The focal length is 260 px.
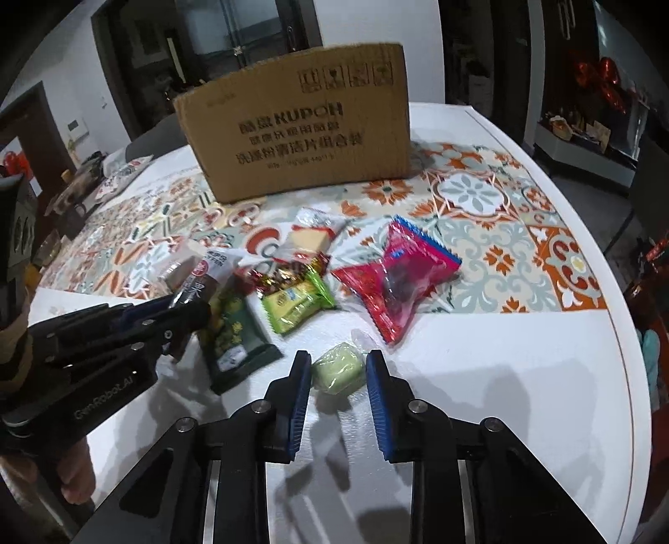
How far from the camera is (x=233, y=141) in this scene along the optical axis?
0.221 m

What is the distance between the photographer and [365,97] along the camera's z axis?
0.185 metres

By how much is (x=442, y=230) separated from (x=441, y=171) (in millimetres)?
113

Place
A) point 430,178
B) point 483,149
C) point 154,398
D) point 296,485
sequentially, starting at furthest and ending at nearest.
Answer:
point 483,149 → point 430,178 → point 154,398 → point 296,485

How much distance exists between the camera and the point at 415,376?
5.44 inches

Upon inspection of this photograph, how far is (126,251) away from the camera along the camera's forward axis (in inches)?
11.55

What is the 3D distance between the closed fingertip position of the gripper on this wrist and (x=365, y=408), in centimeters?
3.4

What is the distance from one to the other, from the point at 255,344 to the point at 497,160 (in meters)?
0.368

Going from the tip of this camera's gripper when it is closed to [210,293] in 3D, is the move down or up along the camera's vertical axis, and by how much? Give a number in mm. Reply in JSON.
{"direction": "up", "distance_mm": 33}

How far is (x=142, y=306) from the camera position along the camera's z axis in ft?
0.423

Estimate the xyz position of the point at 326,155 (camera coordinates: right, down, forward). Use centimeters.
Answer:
(-1.2, -13.6, 24.0)

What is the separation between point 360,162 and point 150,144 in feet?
3.245

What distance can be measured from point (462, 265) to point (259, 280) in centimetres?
15.3

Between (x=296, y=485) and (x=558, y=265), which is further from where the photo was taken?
(x=558, y=265)

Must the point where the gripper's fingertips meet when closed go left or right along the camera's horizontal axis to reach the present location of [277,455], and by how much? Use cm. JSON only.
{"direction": "left", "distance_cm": 1.9}

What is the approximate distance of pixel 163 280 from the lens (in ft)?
0.622

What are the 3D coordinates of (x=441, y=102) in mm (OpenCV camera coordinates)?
(545, -981, 1024)

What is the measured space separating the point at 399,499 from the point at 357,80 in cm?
30.2

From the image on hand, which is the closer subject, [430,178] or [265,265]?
[265,265]

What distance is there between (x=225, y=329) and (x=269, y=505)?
0.384 feet

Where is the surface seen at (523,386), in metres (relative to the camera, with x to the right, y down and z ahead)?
(0.112, 0.060, 0.119)

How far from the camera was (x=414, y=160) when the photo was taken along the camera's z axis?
0.288 m

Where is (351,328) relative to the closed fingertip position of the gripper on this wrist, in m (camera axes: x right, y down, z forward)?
(0.007, -0.011, 0.035)

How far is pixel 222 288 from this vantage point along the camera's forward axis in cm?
17.4

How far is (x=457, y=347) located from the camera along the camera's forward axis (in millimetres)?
144

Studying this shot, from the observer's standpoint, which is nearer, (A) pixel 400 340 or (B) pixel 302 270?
(A) pixel 400 340

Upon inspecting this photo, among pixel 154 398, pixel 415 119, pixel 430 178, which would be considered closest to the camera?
pixel 154 398
